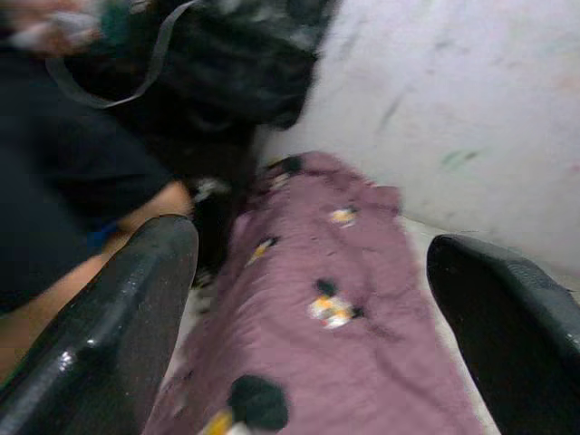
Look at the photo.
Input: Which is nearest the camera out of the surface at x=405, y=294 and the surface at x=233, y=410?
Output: The surface at x=233, y=410.
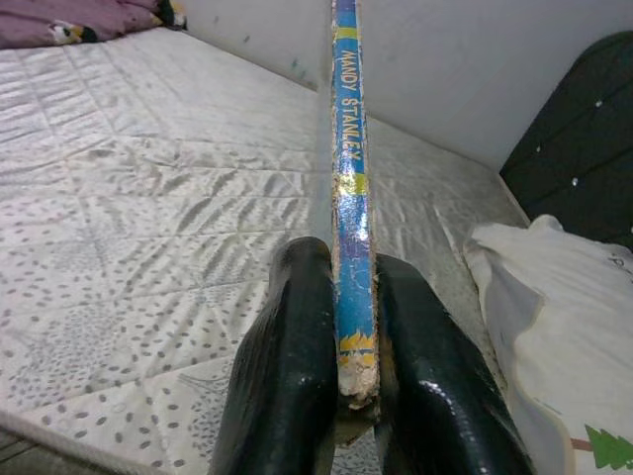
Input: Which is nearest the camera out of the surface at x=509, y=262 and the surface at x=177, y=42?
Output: The surface at x=509, y=262.
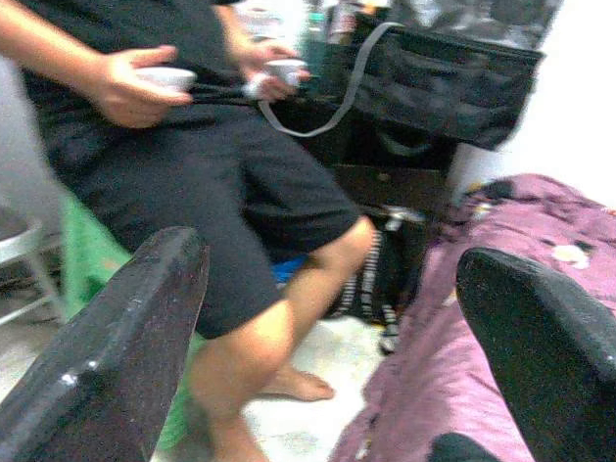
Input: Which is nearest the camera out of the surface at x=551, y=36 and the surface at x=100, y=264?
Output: The surface at x=100, y=264.
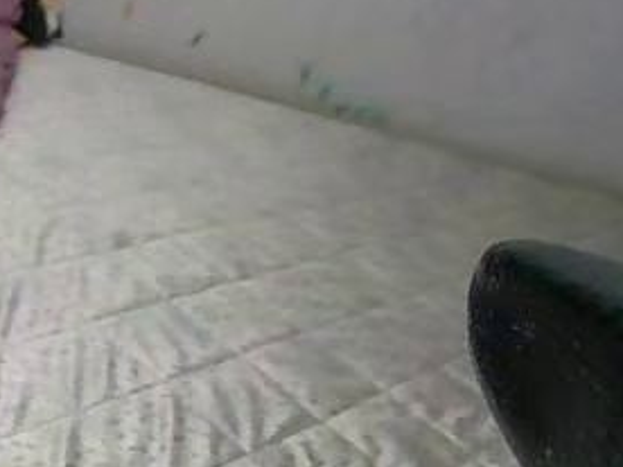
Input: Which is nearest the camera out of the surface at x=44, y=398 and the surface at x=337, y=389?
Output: The surface at x=44, y=398.
